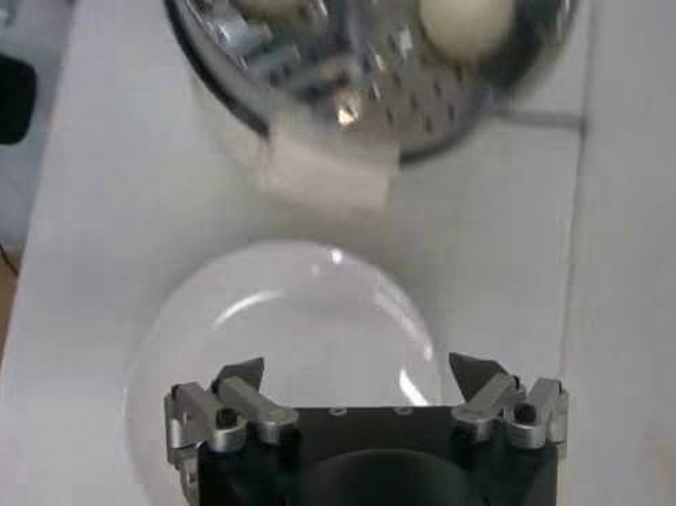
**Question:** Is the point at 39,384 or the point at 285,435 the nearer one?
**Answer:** The point at 285,435

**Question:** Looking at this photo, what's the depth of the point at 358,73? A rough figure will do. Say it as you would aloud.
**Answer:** Thirty-five centimetres

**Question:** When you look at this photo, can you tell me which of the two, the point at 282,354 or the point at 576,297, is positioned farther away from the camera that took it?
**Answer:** The point at 576,297

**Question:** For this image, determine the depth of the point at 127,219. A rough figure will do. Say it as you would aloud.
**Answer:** Forty-five centimetres

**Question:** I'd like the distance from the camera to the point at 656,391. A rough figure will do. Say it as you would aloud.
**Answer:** Forty-three centimetres

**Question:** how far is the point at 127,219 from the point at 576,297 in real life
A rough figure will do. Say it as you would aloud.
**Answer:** Fifty-one centimetres

